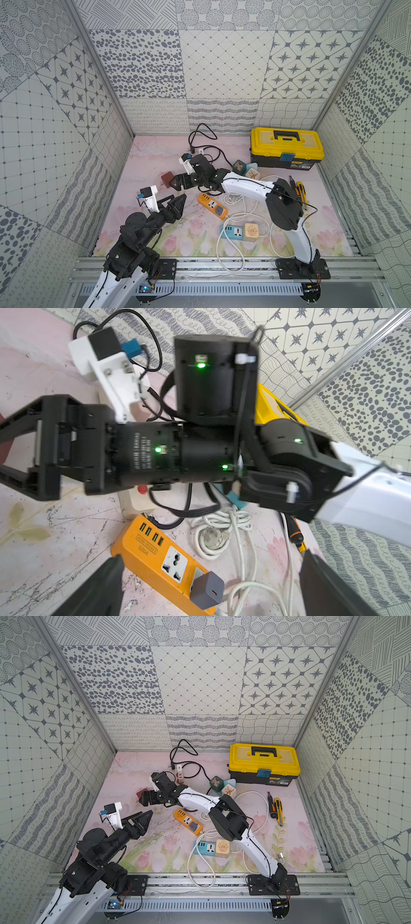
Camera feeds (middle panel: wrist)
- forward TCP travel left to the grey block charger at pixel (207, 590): 107 millimeters
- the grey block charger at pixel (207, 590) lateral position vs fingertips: Left by 7 millimeters
